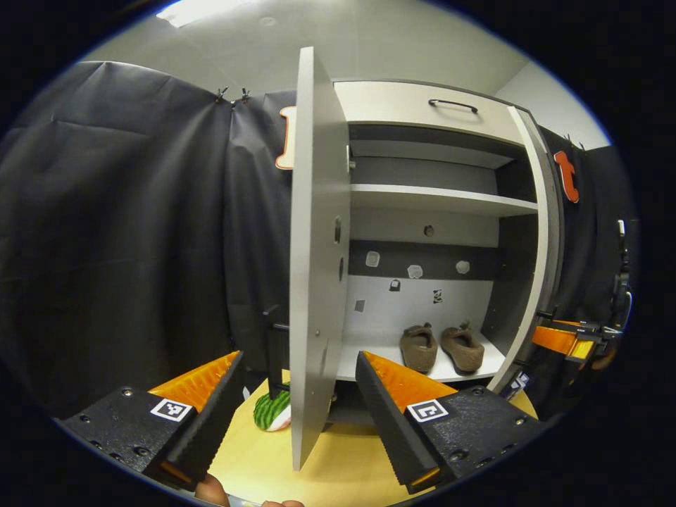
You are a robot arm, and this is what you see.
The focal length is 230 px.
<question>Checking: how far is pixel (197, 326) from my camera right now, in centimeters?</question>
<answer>Maybe 54.9 cm.</answer>
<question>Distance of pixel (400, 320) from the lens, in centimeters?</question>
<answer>65.4 cm, roughly.</answer>
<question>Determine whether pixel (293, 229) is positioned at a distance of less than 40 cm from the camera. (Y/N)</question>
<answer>Y.</answer>
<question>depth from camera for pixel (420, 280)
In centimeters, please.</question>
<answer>Looks like 63.5 cm.</answer>
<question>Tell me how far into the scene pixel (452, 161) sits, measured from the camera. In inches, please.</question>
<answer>Depth: 22.2 in.</answer>
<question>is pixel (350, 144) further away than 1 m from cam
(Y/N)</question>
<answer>N.</answer>
